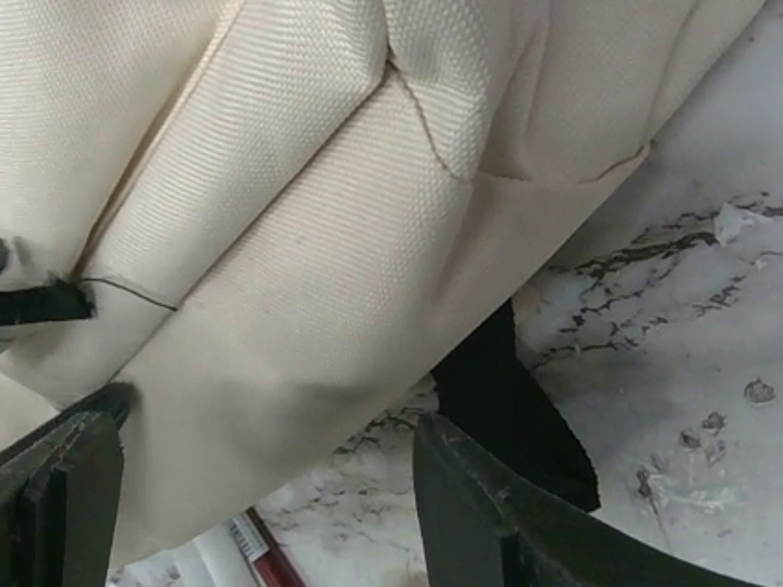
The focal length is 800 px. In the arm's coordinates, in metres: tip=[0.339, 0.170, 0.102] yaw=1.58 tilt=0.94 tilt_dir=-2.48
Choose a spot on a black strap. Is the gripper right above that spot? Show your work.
Black strap: at (503, 399)
Where the gripper would land: (347, 403)
Gap right in the picture ≈ 0.012 m
Gap up in the picture ≈ -0.008 m
Picture right, in the arm's axes = (cos(yaw), sin(yaw)) = (cos(1.58), sin(1.58)) = (-0.009, 1.000)
Picture up, in the arm's axes = (-sin(yaw), cos(yaw)) = (-1.000, -0.009)
Move = gap right × picture right + gap up × picture up = 0.012 × (-0.009, 1.000) + (-0.008) × (-1.000, -0.009) = (0.008, 0.012) m
Goal = tip + move = (0.339, 0.170) + (0.008, 0.012) = (0.347, 0.182) m
Distance to move = √(0.008² + 0.012²) = 0.014 m
Lined up (within 0.02 m)? 0.014 < 0.02, so yes
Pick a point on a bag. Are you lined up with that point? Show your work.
Bag: at (152, 67)
Where the gripper would land: (347, 403)
Gap right in the picture ≈ -0.023 m
Gap up in the picture ≈ 0.067 m
Picture right, in the arm's axes = (cos(yaw), sin(yaw)) = (cos(1.58), sin(1.58)) = (-0.009, 1.000)
Picture up, in the arm's axes = (-sin(yaw), cos(yaw)) = (-1.000, -0.009)
Move = gap right × picture right + gap up × picture up = -0.023 × (-0.009, 1.000) + 0.067 × (-1.000, -0.009) = (-0.067, -0.024) m
Goal = tip + move = (0.339, 0.170) + (-0.067, -0.024) = (0.272, 0.146) m
Distance to move = √((-0.067)² + (-0.024)²) = 0.071 m
Lined up (within 0.02 m)? 0.071 ≥ 0.02, so no
